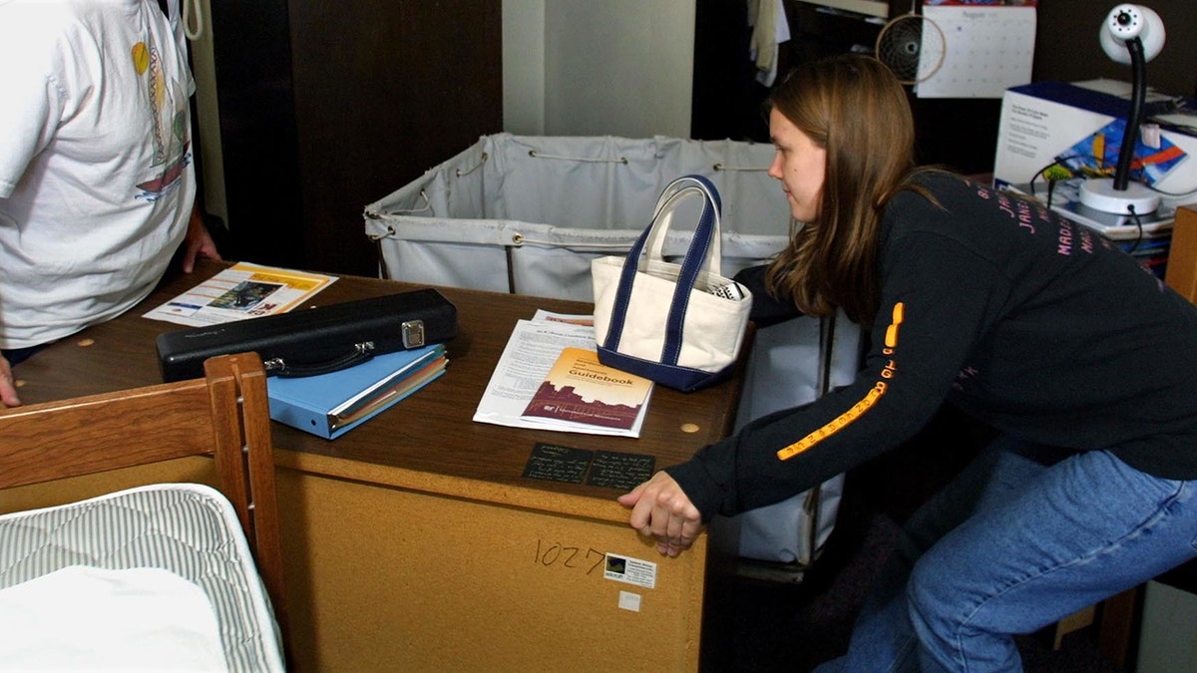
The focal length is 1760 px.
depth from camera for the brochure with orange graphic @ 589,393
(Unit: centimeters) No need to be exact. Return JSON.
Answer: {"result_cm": 273}
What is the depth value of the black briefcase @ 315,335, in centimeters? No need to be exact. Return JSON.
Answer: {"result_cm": 269}
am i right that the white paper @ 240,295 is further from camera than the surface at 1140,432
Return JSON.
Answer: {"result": true}
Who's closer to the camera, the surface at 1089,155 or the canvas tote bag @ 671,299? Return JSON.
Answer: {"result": "canvas tote bag @ 671,299"}
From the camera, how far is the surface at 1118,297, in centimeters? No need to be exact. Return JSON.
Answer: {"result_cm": 255}
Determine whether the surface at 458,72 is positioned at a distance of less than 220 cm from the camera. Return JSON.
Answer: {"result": false}
